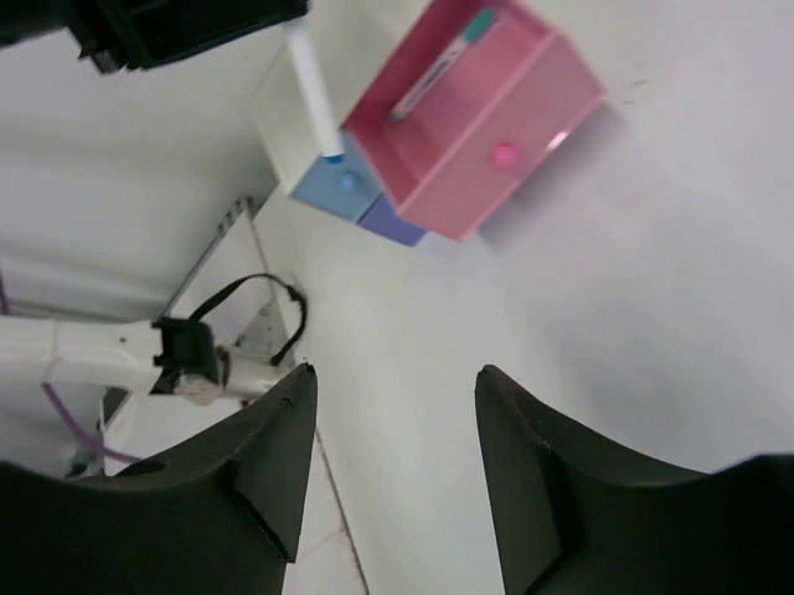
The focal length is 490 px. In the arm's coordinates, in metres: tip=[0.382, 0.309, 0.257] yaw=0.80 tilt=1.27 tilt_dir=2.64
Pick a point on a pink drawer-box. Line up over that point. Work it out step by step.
Pink drawer-box: at (514, 96)
Where the gripper would land: (652, 420)
Gap right in the image ≈ -0.009 m
Gap up in the image ≈ 0.188 m
Image right, in the arm's axes = (cos(yaw), sin(yaw)) = (cos(0.80), sin(0.80)) = (0.697, 0.717)
Image up, in the arm's axes = (-sin(yaw), cos(yaw)) = (-0.717, 0.697)
Move = gap right × image right + gap up × image up = -0.009 × (0.697, 0.717) + 0.188 × (-0.717, 0.697) = (-0.141, 0.125) m
Goal = tip + move = (0.382, 0.309) + (-0.141, 0.125) = (0.241, 0.434) m
Distance to move = √((-0.141)² + 0.125²) = 0.188 m
Lined up before the move (within 0.02 m)? 0.188 ≥ 0.02, so no
